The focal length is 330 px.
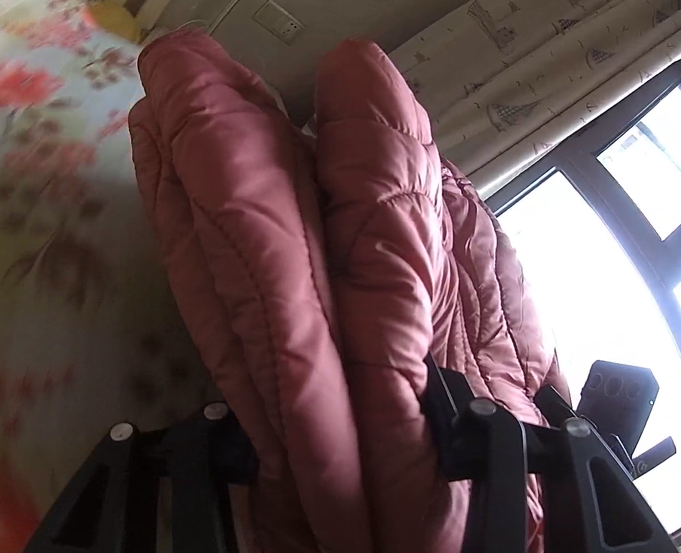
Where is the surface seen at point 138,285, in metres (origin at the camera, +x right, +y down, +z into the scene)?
(-0.110, 0.006, 0.156)

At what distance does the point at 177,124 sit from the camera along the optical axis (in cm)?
7.5

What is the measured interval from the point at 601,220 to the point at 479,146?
0.533 m

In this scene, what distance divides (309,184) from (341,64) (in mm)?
43

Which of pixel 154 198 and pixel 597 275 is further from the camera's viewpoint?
pixel 597 275

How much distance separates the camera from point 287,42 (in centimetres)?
85.0

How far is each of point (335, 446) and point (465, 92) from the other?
2.899 feet

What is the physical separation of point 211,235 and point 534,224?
1122mm

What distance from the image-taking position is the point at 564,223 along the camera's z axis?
0.881 m

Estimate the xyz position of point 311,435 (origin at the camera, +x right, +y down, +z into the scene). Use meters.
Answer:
(-0.007, 0.035, 0.067)

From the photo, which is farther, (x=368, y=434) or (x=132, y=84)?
(x=132, y=84)

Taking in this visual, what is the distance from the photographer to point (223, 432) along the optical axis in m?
0.075

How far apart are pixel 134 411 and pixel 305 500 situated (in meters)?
0.100

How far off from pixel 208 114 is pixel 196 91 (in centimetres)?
1.2

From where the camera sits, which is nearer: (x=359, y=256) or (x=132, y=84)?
(x=359, y=256)

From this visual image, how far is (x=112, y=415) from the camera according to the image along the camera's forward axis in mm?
110

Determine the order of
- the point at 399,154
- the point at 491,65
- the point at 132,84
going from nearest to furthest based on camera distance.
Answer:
the point at 399,154
the point at 132,84
the point at 491,65

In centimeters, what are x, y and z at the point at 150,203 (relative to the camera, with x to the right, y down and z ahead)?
(-5.7, -2.1, 8.6)

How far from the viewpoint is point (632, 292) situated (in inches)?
27.43

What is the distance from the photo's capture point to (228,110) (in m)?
0.080

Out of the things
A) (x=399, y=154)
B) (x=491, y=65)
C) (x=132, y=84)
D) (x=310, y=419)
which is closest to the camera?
(x=310, y=419)

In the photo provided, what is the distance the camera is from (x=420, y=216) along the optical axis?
0.090 meters

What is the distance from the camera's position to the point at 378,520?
0.231 feet
